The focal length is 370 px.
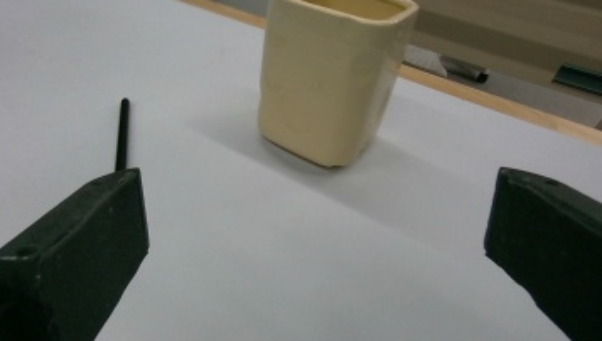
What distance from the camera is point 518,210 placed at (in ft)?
0.279

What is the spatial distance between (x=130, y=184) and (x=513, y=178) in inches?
3.45

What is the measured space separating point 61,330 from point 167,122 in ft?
0.792

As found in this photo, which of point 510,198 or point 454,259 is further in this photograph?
point 454,259

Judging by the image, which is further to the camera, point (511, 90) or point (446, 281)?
point (511, 90)

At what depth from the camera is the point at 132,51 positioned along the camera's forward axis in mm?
371

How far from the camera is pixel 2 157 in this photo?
0.743 feet

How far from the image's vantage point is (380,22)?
19.8 centimetres

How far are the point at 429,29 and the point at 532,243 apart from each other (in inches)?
57.19

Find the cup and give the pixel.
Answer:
[333, 70]

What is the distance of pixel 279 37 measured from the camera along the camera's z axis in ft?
0.739

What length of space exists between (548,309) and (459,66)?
2.177 meters

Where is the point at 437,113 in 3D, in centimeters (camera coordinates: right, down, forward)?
(13.3, -5.5, 36.2)

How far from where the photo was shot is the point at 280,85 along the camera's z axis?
0.793 ft

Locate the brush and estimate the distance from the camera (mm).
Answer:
(120, 134), 255 mm

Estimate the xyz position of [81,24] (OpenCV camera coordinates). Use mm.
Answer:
(-253, -169, 404)

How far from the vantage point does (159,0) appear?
1.666ft

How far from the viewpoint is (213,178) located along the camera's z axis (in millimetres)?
243
